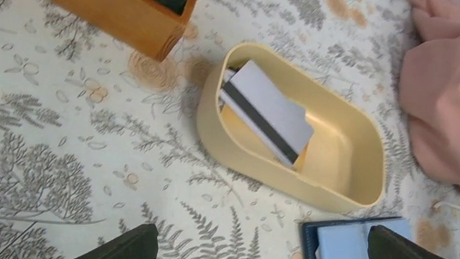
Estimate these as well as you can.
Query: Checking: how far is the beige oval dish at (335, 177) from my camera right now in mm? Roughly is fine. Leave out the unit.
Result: 378
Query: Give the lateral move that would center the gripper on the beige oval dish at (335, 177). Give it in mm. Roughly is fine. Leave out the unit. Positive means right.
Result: 71
